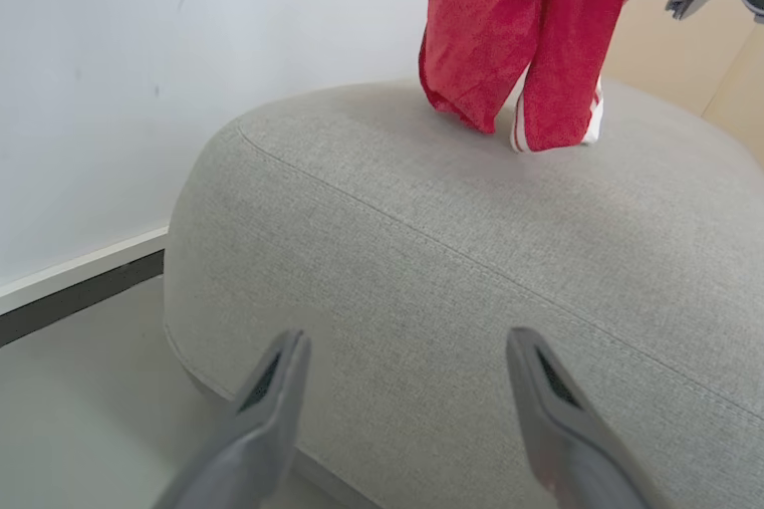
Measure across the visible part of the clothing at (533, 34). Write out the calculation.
True size: about 12.2 cm
Edges: (427, 25), (609, 41)
Size in pixels = sqrt((609 - 427)^2 + (41 - 25)^2) = 183 px
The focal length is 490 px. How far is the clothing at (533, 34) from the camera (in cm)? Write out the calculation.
Depth = focal length * true size / size in pixels = 490 * 12.2 / 183 = 32.7 cm
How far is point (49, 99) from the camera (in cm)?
45.2
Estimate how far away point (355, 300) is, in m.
0.33
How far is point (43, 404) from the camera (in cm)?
49.6
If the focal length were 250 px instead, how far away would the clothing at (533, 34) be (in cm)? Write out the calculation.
Depth = focal length * true size / size in pixels = 250 * 12.2 / 183 = 16.7 cm
